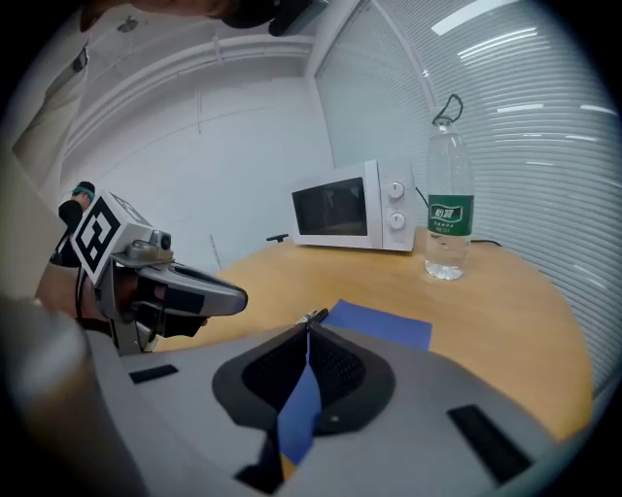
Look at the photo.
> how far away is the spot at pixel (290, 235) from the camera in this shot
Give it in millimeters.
The spot at pixel (290, 235) sits about 1708 mm away.
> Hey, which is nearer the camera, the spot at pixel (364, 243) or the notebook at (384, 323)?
The notebook at (384, 323) is closer to the camera.
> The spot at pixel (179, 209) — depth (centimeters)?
Roughly 127.0 cm.
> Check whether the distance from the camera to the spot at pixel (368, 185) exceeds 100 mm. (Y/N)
Y
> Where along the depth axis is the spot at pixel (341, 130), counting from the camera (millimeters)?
It's about 1136 mm away.
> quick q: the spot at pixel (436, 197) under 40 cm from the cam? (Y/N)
Y
